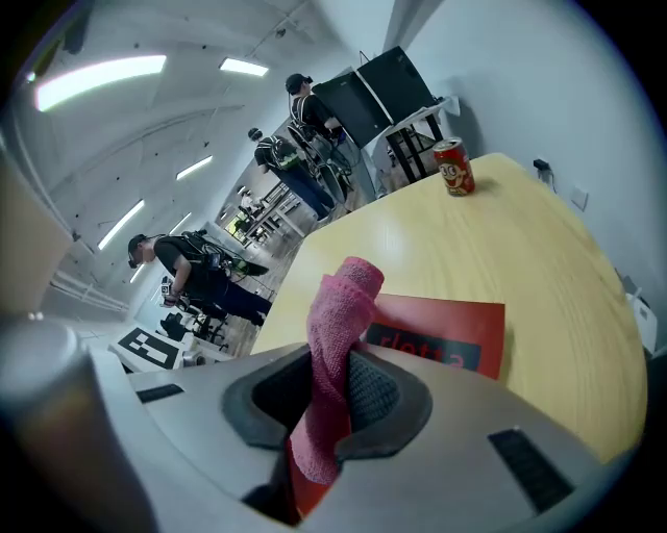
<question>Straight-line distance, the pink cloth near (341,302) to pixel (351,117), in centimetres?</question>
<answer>That's roughly 113.3 cm.</answer>
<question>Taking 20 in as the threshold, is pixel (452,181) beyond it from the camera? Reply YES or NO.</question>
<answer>NO.</answer>
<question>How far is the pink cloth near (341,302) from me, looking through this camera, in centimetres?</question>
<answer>Close to 9.3 cm.</answer>
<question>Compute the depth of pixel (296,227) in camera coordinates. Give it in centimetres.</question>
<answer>Around 276.1 cm.</answer>
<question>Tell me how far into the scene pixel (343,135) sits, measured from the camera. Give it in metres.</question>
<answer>It's 1.111 m away.</answer>
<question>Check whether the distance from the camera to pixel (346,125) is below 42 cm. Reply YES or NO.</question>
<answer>NO.</answer>
